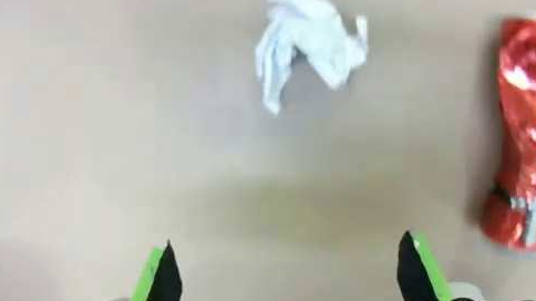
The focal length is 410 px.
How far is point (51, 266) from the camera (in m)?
0.248
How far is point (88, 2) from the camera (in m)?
0.223
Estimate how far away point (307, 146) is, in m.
0.225
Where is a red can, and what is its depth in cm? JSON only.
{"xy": [529, 130], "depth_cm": 17.6}
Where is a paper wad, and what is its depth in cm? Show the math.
Pixel: (309, 42)
Edges: (255, 51), (368, 46)
Size in the image = sqrt((368 - 255)^2 + (51 - 46)^2) = 113 px
Physical size ≈ 6.1 cm
Distance from the camera = focal length * physical size / size in the image = 410 * 6.1 / 113 = 22.1 cm
